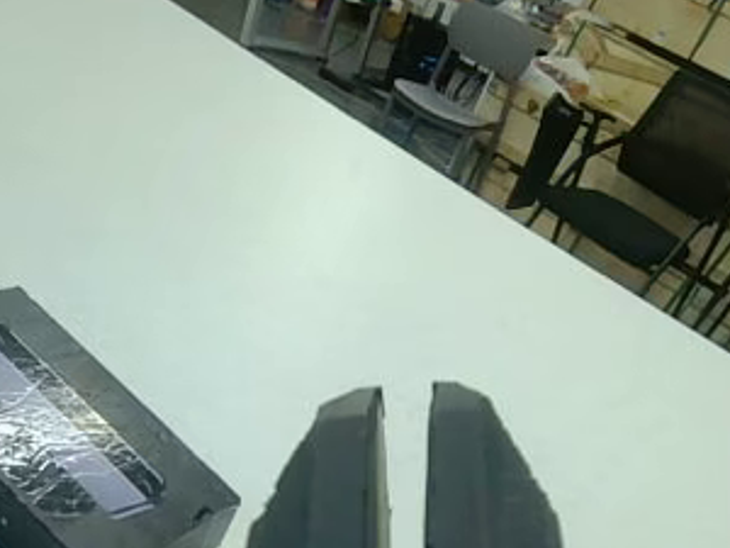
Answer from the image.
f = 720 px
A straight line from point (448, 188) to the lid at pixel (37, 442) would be 549 millimeters long.
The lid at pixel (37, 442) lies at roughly 218 millimeters from the camera.
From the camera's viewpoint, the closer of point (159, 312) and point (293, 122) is point (159, 312).
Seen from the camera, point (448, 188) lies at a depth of 720 millimeters.
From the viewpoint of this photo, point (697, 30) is 2794 millimeters away.
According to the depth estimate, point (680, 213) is 2585 millimeters from the camera.
